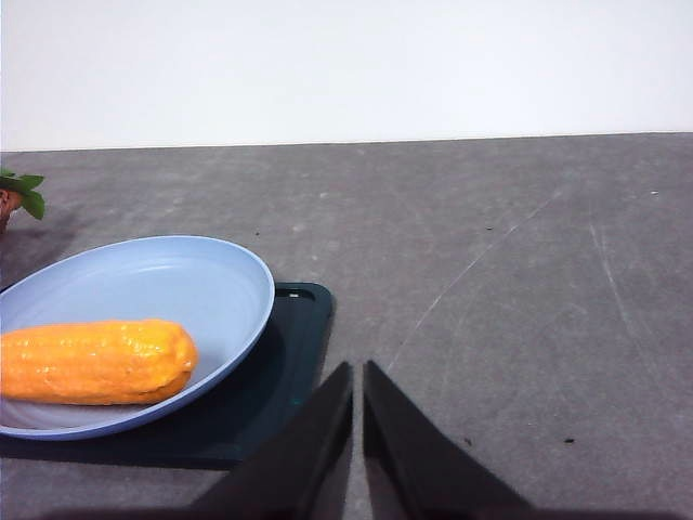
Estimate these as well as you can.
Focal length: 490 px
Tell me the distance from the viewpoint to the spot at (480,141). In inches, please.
27.6
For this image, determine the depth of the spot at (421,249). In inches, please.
17.4
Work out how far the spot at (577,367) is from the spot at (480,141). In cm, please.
46.3
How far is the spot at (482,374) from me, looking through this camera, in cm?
30.4
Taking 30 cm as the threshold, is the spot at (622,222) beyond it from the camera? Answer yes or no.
yes
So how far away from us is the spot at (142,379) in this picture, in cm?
25.7
